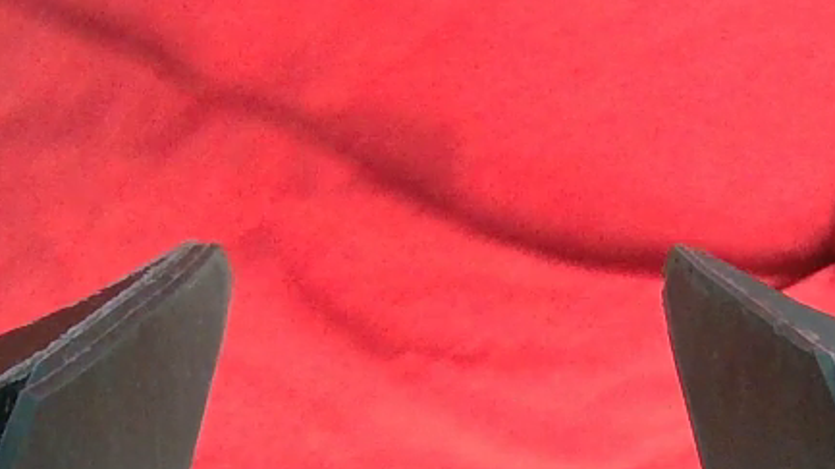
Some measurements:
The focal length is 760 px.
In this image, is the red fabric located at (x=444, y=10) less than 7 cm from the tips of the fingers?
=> no
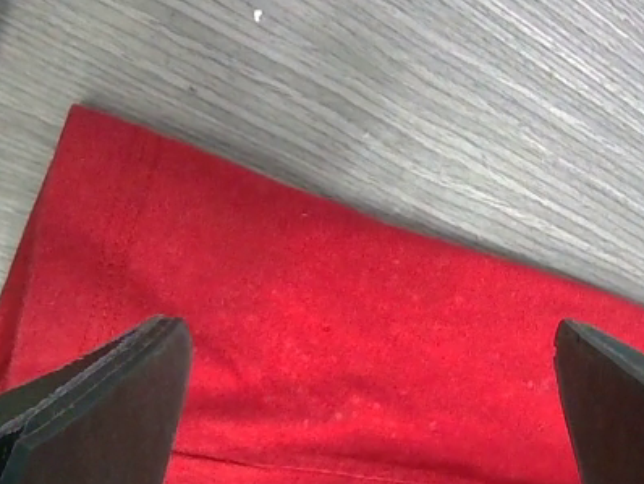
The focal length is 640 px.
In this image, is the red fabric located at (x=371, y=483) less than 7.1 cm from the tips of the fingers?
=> no
